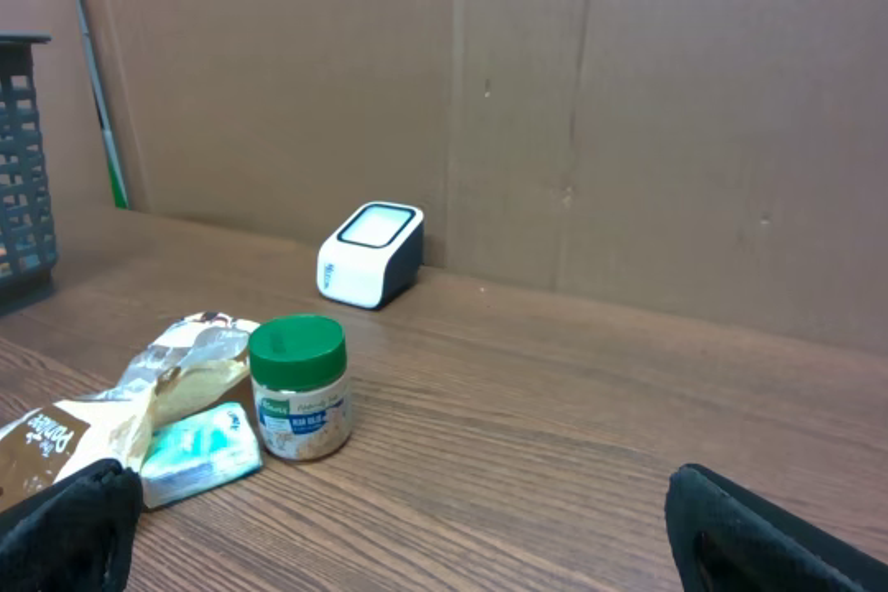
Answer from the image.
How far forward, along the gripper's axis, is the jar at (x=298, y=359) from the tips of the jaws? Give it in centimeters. 22.1
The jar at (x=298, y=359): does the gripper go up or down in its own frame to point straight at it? down
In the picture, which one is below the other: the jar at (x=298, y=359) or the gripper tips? the gripper tips
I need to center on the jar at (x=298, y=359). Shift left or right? left
